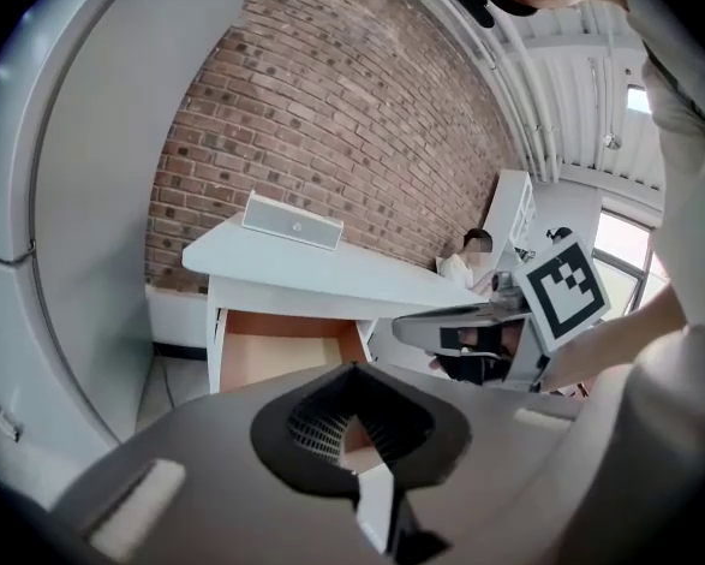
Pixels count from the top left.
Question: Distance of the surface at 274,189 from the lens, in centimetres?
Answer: Approximately 65.3 cm

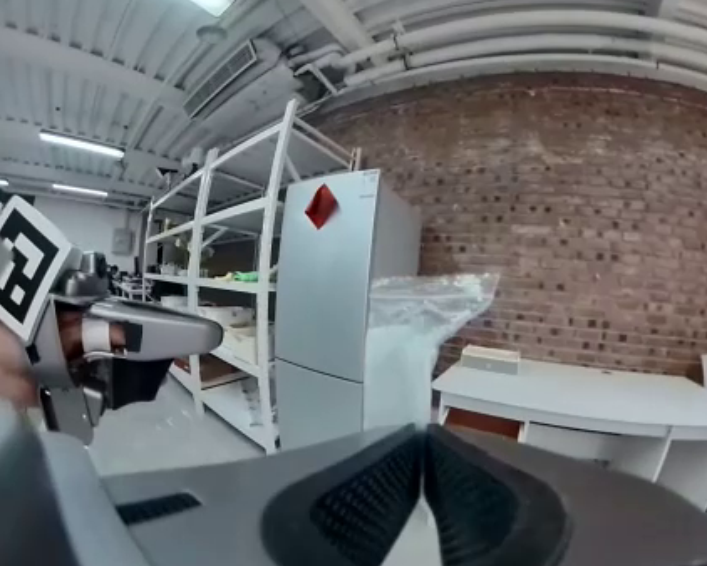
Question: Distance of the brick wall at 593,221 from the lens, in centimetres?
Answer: Approximately 89.8 cm

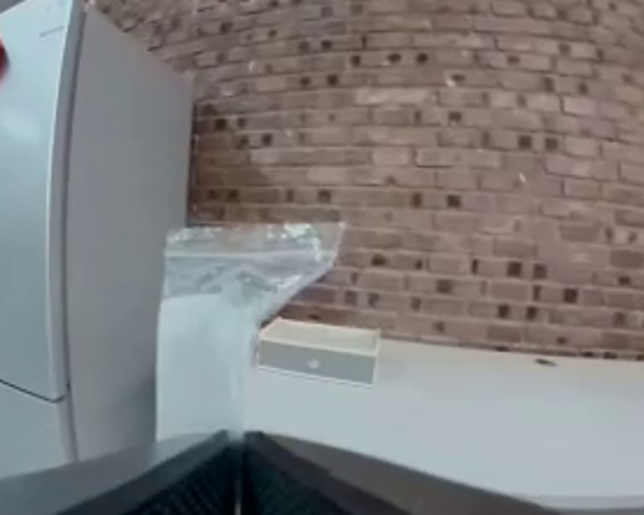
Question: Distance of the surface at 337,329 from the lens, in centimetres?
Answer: Approximately 81.5 cm

